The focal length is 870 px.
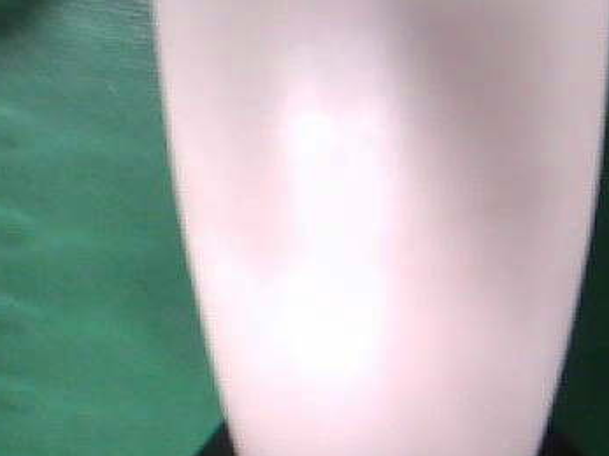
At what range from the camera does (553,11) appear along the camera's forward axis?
0.070 meters

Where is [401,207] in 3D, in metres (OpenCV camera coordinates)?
(0.008, -0.002, 0.072)

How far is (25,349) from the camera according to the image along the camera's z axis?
188 millimetres

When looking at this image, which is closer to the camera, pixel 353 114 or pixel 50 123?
pixel 353 114

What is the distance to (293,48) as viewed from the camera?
70 mm

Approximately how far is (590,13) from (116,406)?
148mm

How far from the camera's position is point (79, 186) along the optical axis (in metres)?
0.169

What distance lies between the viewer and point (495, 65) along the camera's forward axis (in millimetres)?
70

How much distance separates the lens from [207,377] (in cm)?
18.5

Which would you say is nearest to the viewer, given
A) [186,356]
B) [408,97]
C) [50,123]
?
[408,97]

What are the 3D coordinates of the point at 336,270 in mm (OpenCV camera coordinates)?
(3, 4, 75)

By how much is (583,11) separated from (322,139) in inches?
0.96

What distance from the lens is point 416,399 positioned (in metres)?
0.078

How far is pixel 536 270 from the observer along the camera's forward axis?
78 mm

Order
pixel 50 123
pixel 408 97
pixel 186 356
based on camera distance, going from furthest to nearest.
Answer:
pixel 186 356 → pixel 50 123 → pixel 408 97

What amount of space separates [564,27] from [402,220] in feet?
0.070

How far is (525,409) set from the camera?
0.276 ft

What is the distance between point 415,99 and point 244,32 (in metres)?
0.015

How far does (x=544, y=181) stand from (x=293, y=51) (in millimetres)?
25

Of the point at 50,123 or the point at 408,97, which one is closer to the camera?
the point at 408,97

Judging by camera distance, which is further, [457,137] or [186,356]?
[186,356]

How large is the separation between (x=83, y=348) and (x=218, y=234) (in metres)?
0.115

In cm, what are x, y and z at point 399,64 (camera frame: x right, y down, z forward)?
(0.8, -1.3, 6.8)
